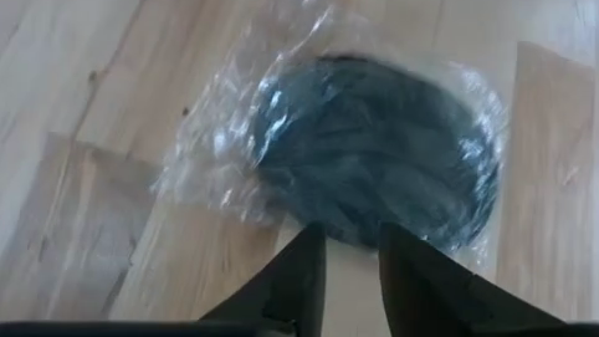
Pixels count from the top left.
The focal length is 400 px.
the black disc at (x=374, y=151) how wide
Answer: Around 10.2cm, I'd say.
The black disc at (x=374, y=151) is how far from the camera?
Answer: Depth: 15.2cm.
